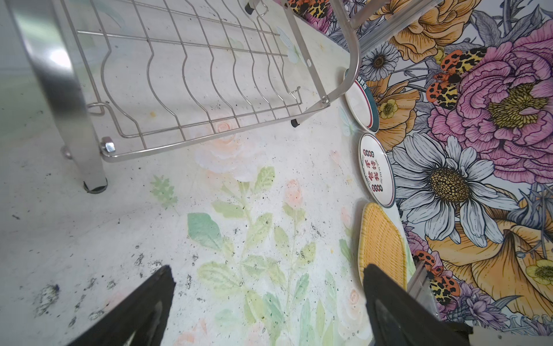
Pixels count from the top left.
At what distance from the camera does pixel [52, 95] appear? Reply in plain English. 7.5 centimeters, roughly.
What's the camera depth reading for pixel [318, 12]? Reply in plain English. 57.3 centimeters, roughly.
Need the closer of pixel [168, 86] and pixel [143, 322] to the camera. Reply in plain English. That's pixel [143, 322].
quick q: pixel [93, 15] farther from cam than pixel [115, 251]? Yep
